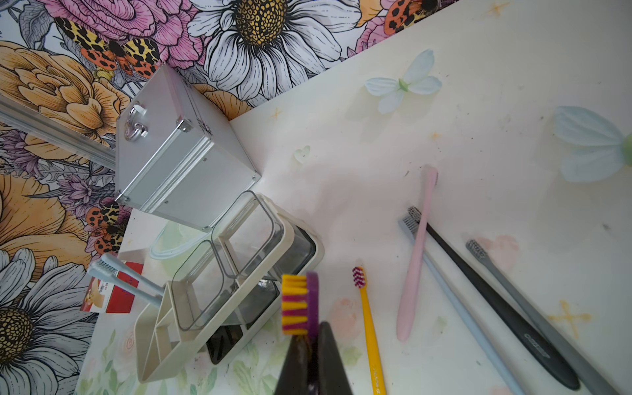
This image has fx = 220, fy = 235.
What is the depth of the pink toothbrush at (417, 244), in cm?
24.4
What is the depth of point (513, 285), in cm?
21.0
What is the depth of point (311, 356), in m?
0.080
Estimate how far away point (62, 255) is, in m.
0.562
